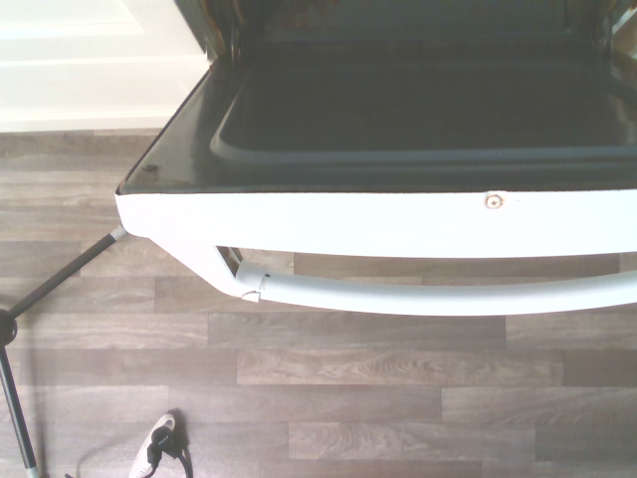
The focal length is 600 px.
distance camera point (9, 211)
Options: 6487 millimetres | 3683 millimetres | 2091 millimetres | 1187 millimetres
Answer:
1187 millimetres
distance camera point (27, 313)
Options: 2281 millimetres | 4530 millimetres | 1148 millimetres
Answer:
1148 millimetres
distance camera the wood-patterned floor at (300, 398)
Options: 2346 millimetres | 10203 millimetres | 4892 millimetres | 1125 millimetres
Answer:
1125 millimetres
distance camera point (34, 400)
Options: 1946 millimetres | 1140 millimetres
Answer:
1140 millimetres
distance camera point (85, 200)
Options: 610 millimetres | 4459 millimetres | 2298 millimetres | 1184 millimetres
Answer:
1184 millimetres
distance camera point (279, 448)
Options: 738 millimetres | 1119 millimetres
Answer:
1119 millimetres
